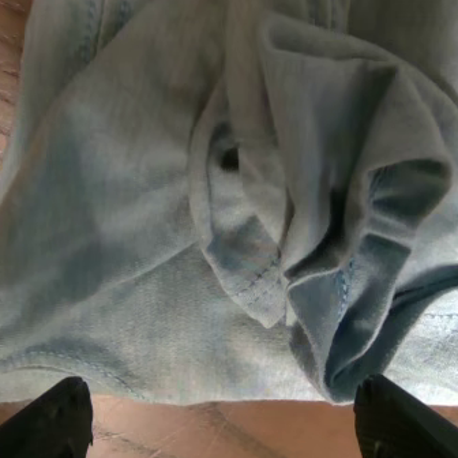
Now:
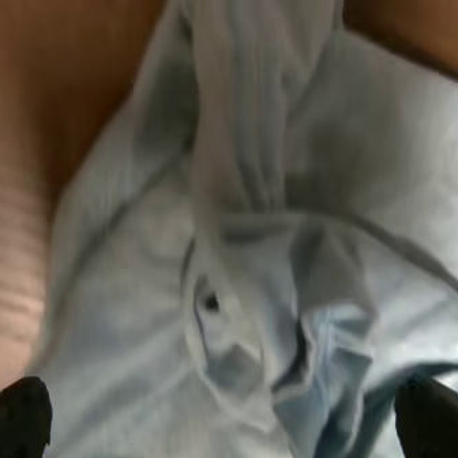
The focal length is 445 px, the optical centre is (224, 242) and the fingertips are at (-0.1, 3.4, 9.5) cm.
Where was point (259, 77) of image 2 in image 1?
out of view
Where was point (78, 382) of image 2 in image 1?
[49, 235]
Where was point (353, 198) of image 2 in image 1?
[430, 38]
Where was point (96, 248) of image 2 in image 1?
[85, 60]
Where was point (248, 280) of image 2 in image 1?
[298, 113]
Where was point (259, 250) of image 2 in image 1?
[317, 76]
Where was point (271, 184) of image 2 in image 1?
out of view
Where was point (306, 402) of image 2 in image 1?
[327, 292]
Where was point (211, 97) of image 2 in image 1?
out of view
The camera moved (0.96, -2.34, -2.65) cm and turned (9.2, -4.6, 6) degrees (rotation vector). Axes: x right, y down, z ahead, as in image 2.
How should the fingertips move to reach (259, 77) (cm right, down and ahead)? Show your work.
In image 1: out of view, so can't triangulate
Depth ≈ 11.7 cm
Right of the camera = (x − centre x) × depth / focal length = (259 − 224) × 11.7 / 445 = 0.9 cm
Down from the camera = (y − centre y) × depth / focal length = (77 − 242) × 11.7 / 445 = -4.3 cm
From the fingertips = (right, down, depth) − fingertips = (0.9, -4.3, 11.7) − (-0.1, 3.4, 9.5) = (1.0, -7.7, 2.2) cm
Between the fingers? no
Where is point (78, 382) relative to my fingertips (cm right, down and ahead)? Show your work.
In image 1: (49, 235)
Lens distortion: small
Corrected for the turn = (49, 235) rotated by (-9.2, 4.6, -6) degrees = (91, 322)
Parallax in y = 322 − 382 = -60 px
Pixels from centre = 322 − 242 = 80 px
Depth = (focal length × move down − pixels from centre × move ahead) / parallax = (445 × (-2.34) − 80 × (-2.65)) / (-60) = (-1041.3 − (-212)) / (-60) = -829.3 / (-60) = 13.8 cm
Right of the camera = (x − centre x) × depth / focal length = (78 − 224) × 13.8 / 445 = -4.5 cm
Down from the camera = (y − centre y) × depth / focal length = (382 − 242) × 13.8 / 445 = 4.3 cm
From the fingertips = (right, down, depth) − fingertips = (-4.5, 4.3, 13.8) − (-0.1, 3.4, 9.5) = (-4.4, 0.9, 4.3) cm
Between the fingers? no
